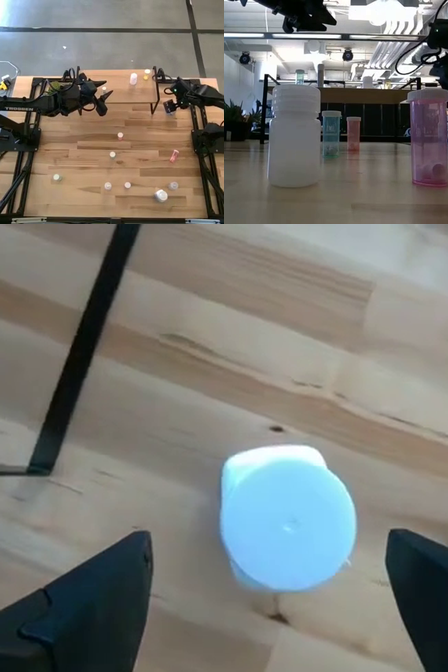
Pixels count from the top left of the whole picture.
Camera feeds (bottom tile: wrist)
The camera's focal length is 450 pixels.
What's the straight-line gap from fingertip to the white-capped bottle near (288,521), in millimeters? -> 18 mm
